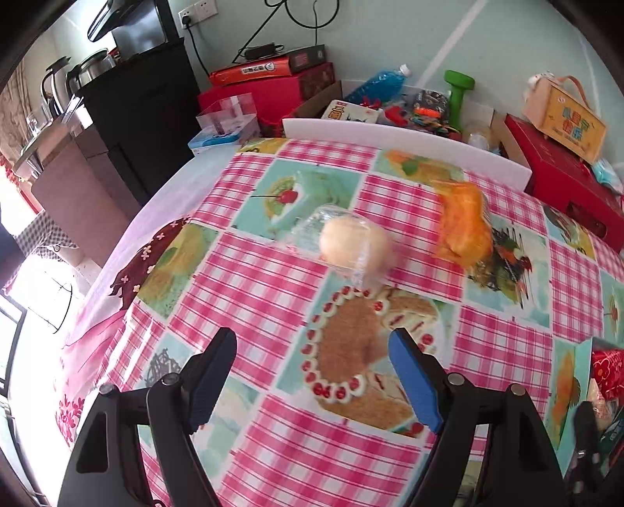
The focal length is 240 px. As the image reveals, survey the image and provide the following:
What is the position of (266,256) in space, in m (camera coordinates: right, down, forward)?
(-0.043, -0.011, 0.230)

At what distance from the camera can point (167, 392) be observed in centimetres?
6.0

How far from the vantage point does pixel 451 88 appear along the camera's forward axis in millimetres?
355

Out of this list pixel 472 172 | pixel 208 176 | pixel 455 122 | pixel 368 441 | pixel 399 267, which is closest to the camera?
pixel 368 441

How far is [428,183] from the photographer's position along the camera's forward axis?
0.795 ft

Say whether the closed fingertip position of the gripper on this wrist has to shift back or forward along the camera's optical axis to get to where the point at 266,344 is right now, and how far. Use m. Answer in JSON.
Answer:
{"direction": "forward", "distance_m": 0.054}

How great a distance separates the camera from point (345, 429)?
142 mm

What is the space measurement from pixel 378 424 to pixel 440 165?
0.975 ft

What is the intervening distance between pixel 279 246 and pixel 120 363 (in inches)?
8.81

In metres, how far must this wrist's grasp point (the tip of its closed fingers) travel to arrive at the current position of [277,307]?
0.075

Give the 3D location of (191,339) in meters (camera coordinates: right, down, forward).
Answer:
(-0.111, 0.066, 0.195)

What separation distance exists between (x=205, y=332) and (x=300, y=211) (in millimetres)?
155

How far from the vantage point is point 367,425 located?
0.463 feet

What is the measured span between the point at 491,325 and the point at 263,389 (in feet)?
0.658

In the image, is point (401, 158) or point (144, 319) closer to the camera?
point (144, 319)

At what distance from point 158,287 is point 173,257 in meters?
0.040

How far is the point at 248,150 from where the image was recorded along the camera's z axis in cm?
31.6

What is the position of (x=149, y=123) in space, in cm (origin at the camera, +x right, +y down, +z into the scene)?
(-39.1, -35.2, 40.0)

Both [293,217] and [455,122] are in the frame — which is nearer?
[293,217]

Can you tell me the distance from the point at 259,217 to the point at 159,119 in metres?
0.478

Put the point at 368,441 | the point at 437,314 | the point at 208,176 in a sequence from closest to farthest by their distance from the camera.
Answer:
1. the point at 368,441
2. the point at 437,314
3. the point at 208,176

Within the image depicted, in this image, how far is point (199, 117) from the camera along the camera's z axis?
0.391 metres

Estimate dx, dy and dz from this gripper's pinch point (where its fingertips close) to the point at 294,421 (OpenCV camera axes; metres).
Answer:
(-0.012, 0.077, 0.019)

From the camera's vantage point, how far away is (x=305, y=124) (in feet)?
1.112

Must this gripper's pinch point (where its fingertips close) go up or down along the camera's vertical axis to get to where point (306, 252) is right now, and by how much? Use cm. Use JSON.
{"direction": "up", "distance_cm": 5.0}

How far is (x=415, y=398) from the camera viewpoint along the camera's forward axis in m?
0.075

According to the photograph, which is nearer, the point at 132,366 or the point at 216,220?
the point at 132,366
